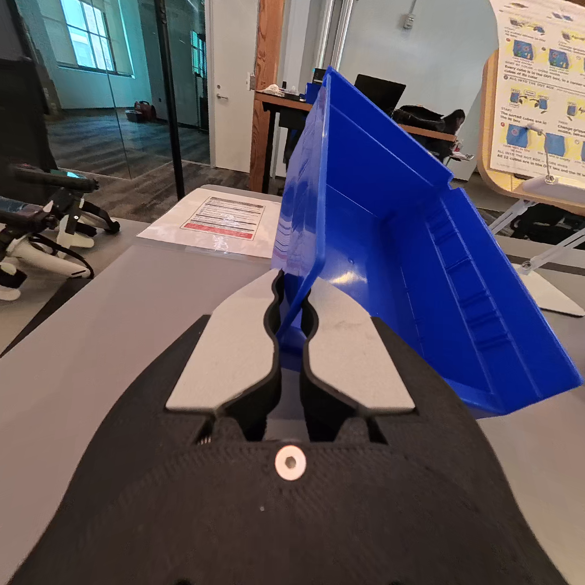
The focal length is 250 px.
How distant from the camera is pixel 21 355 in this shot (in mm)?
204

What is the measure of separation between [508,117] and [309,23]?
4309mm

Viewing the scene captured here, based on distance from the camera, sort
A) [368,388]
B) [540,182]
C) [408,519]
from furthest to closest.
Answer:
1. [540,182]
2. [368,388]
3. [408,519]

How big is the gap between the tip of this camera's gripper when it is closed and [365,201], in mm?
265

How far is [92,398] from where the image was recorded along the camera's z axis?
18.7 centimetres

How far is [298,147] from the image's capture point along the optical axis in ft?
0.795

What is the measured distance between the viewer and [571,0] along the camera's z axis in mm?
2586

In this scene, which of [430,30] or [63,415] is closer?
[63,415]

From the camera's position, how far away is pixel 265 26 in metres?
1.948

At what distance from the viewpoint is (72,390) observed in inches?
7.43

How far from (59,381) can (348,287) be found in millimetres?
256

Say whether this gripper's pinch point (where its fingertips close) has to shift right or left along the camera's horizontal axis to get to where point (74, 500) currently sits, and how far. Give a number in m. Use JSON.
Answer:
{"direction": "left", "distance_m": 0.042}

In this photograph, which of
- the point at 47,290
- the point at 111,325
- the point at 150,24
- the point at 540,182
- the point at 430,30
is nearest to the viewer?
the point at 111,325

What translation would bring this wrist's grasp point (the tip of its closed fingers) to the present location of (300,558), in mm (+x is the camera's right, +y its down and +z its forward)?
(1, 52, -104)

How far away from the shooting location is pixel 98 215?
0.559 metres

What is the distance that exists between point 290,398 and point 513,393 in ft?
0.565

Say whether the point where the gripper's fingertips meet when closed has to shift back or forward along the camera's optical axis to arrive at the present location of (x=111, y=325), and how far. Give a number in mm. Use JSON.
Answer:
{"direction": "forward", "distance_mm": 99}

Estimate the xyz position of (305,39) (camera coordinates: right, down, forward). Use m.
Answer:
(0.171, -3.337, 3.233)

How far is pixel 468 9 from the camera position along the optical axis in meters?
3.176

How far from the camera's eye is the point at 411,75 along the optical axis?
3560 mm

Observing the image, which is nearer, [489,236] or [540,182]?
[489,236]

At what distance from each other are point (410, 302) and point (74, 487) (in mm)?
306

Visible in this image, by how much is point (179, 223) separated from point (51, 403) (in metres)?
0.329

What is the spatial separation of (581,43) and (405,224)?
411 millimetres

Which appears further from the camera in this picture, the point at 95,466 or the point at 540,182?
the point at 540,182

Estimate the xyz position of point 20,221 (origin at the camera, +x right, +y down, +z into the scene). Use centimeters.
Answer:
(-40.9, -10.7, 36.9)

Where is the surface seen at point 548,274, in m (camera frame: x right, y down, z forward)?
(0.559, -0.040, 0.535)
